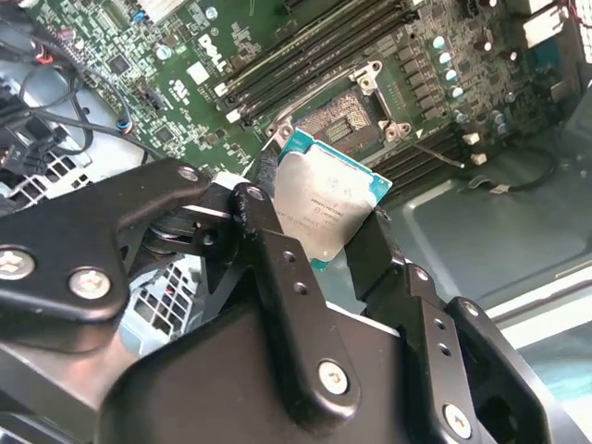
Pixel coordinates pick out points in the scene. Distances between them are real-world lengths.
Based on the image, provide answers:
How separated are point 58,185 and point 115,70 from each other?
100 mm

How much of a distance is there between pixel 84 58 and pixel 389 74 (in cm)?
22.8

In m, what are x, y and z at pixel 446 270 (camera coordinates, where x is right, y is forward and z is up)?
(0.106, 0.254, -0.035)

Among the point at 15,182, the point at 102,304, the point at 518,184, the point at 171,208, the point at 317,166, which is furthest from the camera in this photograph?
the point at 518,184

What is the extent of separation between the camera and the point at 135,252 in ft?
0.294

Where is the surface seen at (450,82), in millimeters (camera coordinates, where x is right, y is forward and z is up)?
(121, 282, 106)

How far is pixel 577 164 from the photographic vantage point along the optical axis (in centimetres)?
25.2

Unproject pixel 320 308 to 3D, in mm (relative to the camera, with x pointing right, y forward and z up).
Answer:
(5, 77, -18)

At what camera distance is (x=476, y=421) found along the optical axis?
0.070 meters

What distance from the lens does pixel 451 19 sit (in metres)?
0.261

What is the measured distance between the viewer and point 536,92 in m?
0.288

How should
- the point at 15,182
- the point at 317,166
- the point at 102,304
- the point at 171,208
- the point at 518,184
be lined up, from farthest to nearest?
the point at 518,184, the point at 15,182, the point at 317,166, the point at 171,208, the point at 102,304

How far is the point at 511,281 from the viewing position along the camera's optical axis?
0.709 feet

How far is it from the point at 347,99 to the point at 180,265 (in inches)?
9.17

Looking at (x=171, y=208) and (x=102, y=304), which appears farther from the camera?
(x=171, y=208)

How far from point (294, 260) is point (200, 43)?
0.770 feet

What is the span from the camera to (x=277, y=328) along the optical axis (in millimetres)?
70

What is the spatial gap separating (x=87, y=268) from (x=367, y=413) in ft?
0.186

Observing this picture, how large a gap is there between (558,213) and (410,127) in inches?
4.82

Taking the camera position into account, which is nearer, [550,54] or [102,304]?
[102,304]

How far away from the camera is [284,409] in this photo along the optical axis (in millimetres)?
61

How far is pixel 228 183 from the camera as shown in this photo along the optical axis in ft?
0.404
